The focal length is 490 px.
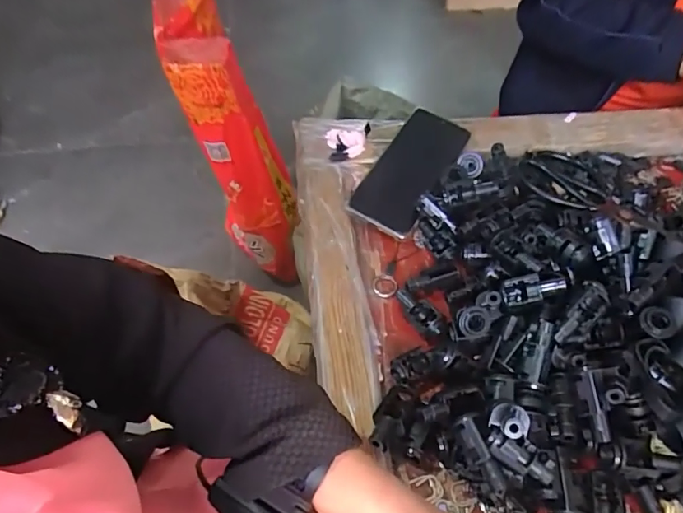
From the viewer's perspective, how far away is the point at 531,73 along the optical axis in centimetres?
77.0

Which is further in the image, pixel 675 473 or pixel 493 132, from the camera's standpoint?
pixel 493 132

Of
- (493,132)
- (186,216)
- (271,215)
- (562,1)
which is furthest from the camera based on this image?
(186,216)

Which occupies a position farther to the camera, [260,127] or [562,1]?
[260,127]

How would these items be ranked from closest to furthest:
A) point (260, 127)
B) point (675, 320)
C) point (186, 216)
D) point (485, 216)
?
point (675, 320)
point (485, 216)
point (260, 127)
point (186, 216)

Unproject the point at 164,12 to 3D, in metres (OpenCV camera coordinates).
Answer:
(-0.342, -0.474, 1.021)

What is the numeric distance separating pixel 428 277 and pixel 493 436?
170 mm

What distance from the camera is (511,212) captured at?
45.8cm

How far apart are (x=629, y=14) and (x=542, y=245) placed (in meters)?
0.375

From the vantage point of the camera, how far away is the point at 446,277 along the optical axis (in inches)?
17.61

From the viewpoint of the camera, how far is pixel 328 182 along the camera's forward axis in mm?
546

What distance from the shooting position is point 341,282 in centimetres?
45.3

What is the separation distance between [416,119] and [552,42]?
0.291 metres

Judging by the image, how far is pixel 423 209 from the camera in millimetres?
490

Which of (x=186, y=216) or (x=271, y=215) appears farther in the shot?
(x=186, y=216)

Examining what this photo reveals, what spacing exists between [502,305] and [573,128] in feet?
0.987

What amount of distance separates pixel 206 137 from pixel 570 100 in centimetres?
62.7

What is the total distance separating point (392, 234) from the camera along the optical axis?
500 millimetres

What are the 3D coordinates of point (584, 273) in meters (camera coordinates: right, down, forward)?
(0.218, 0.016, 0.416)

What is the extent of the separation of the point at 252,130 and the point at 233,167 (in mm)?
79

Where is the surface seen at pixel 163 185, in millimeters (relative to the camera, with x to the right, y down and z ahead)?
(-608, -239, 1764)

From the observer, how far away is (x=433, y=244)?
49.5cm

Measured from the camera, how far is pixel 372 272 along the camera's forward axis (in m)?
0.481
